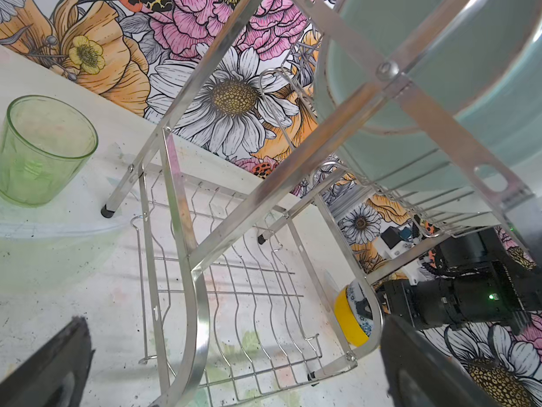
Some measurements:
Left/right direction to push the dish rack seen at (194, 274) to the green tumbler: left.
Vertical direction of the green tumbler from the dish rack seen at (194, 274) in the frame: up
